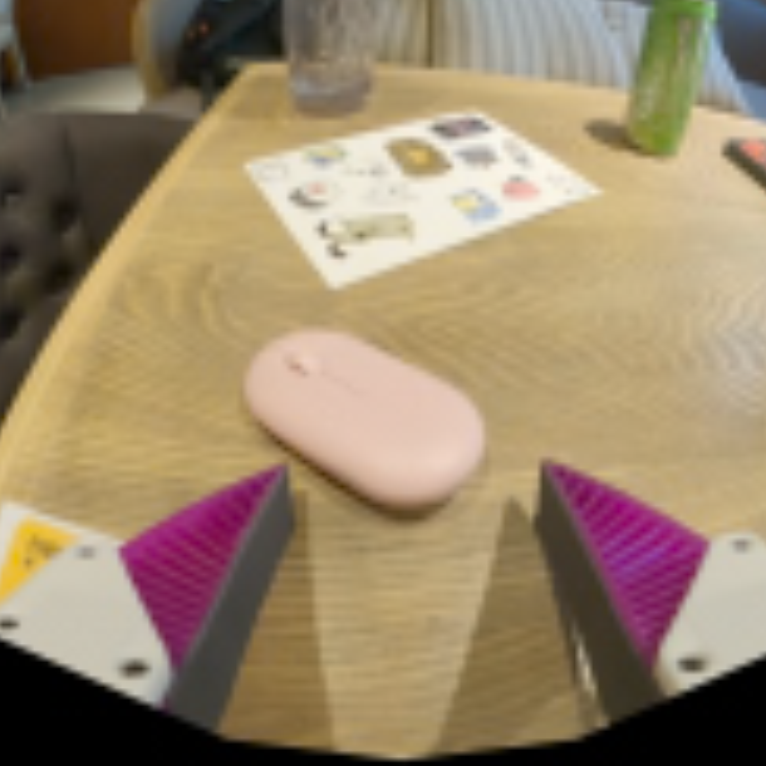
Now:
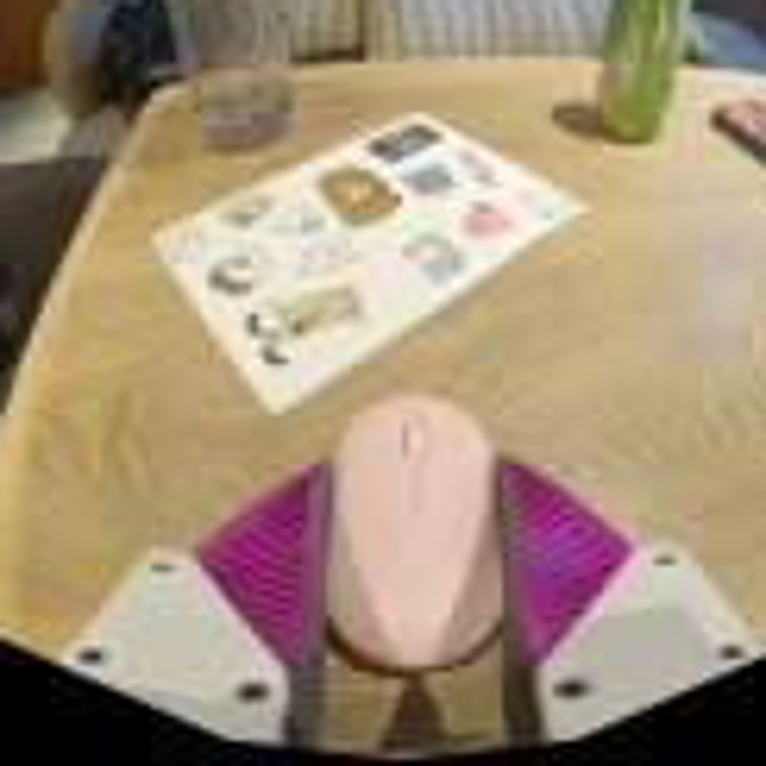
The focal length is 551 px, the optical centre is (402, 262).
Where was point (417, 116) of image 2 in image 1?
[473, 112]
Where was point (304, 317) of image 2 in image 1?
[365, 229]
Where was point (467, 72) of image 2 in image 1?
[520, 87]
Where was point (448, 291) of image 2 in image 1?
[482, 229]
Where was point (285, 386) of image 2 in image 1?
[343, 271]
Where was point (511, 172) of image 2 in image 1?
[545, 160]
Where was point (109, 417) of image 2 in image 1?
[191, 278]
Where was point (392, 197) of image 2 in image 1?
[445, 163]
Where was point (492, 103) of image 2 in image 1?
[537, 112]
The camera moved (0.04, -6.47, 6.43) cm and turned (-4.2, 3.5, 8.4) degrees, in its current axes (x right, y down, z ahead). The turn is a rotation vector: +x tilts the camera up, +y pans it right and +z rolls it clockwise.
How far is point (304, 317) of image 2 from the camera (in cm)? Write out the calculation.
In image 1: (365, 229)
Lens distortion: small
Without the rotation = (365, 229) rotated by (4.2, -3.5, -8.4) degrees = (323, 196)
Shift in y = 196 - 317 = -121 px
Pixels from centre = 196 - 262 = -66 px
Depth = (focal length * move down - pixels from centre * move ahead) / shift = (551 * (-6.47) - (-66) * 6.43) / (-121) = (-3564.97 - (-424.38)) / (-121) = -3140.59 / (-121) = 26.0 cm
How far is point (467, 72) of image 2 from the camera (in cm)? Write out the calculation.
In image 1: (520, 87)
Lens distortion: too large to triangulate
Depth by eye: about 46.1 cm
